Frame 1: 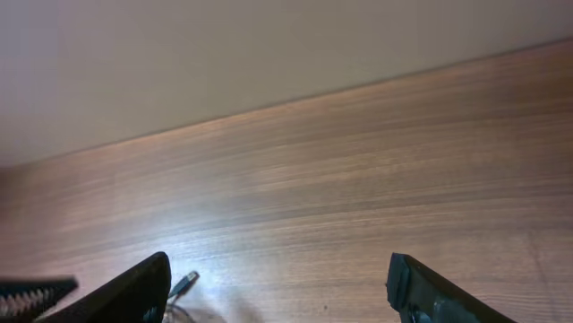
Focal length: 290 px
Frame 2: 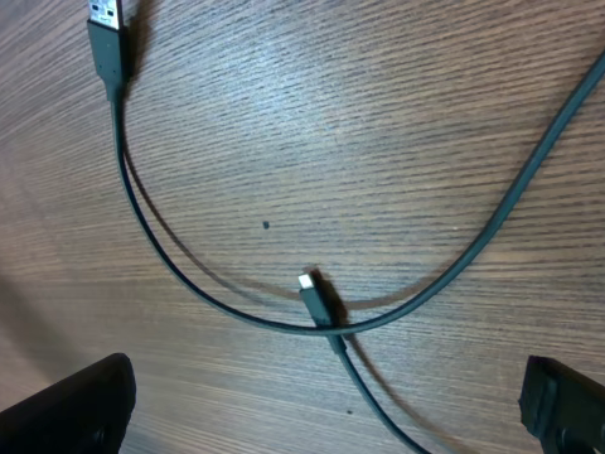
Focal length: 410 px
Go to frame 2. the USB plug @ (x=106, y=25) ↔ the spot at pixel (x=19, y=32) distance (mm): 87
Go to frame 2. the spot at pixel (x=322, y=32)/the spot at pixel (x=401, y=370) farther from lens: spot at pixel (x=401, y=370)
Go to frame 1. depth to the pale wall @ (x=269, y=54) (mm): 468
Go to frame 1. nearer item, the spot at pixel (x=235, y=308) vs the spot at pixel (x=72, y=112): spot at pixel (x=235, y=308)
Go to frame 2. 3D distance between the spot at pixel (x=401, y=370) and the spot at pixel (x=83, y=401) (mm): 138
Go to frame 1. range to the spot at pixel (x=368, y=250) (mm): 390
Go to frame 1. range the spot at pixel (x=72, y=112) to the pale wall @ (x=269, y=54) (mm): 425
